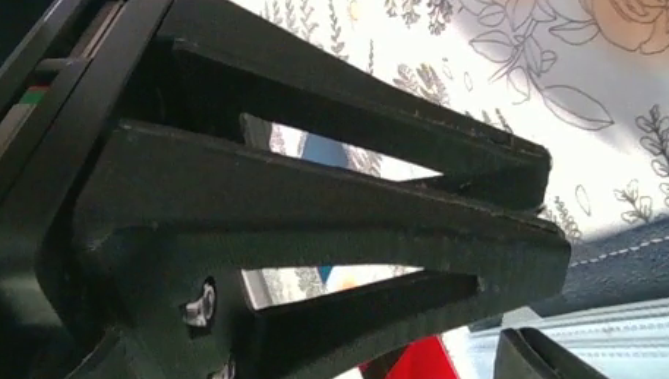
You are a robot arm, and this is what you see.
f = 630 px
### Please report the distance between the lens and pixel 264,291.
The camera is 41.8 centimeters from pixel 264,291.

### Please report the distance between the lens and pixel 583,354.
The camera is 13.5 centimeters from pixel 583,354.

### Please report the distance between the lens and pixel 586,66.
The camera is 13.2 centimeters from pixel 586,66.

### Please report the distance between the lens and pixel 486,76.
The camera is 16.4 centimeters from pixel 486,76.

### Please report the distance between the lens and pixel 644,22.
The camera is 11.7 centimeters from pixel 644,22.

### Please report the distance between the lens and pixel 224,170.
The camera is 9.5 centimeters from pixel 224,170.

